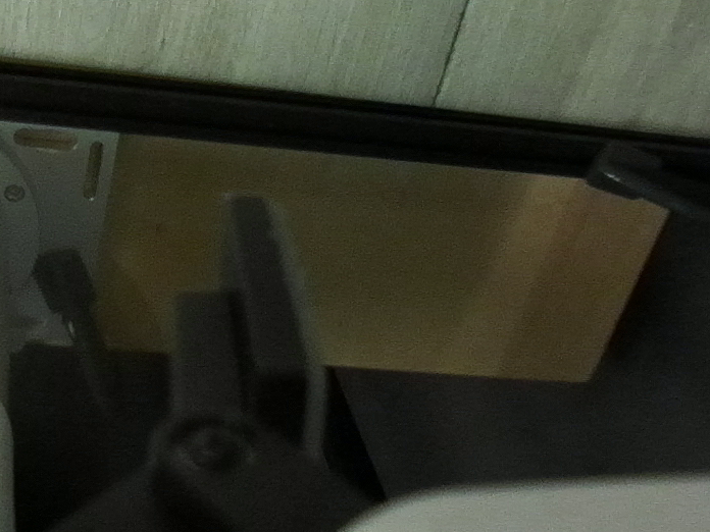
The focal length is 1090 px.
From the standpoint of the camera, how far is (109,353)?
1.883ft

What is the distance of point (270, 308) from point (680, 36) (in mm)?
479

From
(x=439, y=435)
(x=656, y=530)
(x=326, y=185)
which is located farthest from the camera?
(x=439, y=435)

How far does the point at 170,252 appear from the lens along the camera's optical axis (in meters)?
0.549

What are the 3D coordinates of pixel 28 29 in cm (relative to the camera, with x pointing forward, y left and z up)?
(46.5, 14.2, 10.4)

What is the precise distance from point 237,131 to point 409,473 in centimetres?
43.3

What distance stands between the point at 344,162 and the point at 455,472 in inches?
13.40

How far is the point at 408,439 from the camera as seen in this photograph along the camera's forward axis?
87.7 cm

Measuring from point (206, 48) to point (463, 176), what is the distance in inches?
5.98

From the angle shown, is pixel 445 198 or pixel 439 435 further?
pixel 439 435

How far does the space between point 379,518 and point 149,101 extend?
0.421 metres

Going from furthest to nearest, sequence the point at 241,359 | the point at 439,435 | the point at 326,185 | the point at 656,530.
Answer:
the point at 439,435, the point at 326,185, the point at 241,359, the point at 656,530

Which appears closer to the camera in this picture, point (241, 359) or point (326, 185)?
point (241, 359)

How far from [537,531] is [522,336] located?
0.565 metres

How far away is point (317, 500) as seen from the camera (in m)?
0.101

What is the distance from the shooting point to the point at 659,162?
567 mm

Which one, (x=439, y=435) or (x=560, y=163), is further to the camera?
(x=439, y=435)

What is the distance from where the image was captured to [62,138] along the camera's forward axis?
49.5 cm

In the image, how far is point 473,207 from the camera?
58.4cm

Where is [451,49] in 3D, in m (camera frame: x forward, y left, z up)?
(0.529, -0.043, 0.101)

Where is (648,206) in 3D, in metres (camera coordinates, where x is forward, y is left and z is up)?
(0.614, -0.149, 0.032)

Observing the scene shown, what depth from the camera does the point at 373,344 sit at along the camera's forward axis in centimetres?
62.0

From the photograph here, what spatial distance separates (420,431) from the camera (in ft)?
2.824
